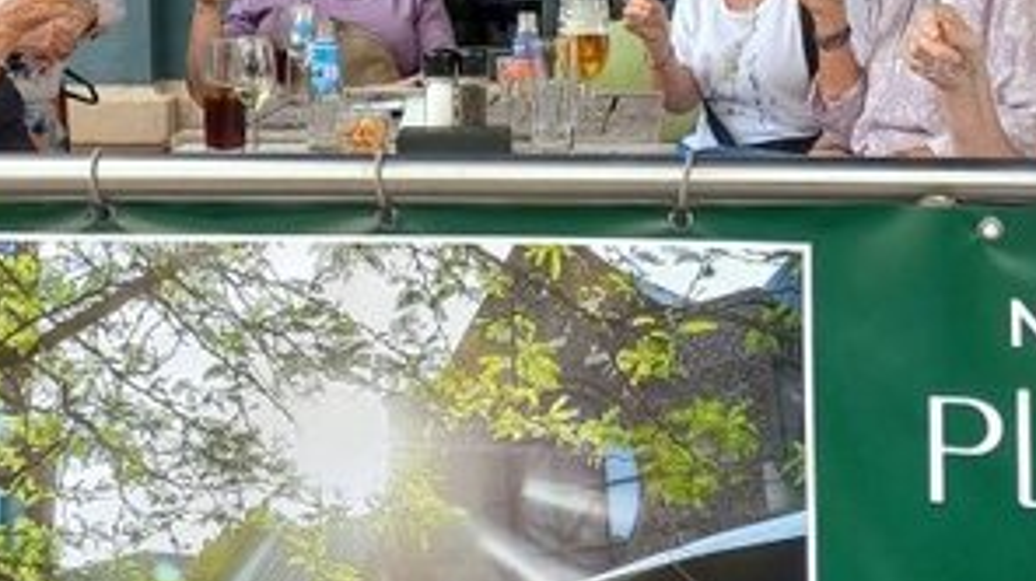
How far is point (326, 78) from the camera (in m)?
4.70
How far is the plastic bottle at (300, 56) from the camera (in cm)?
488.3
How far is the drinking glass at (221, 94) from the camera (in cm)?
441.0
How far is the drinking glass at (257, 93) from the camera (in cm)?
430.9
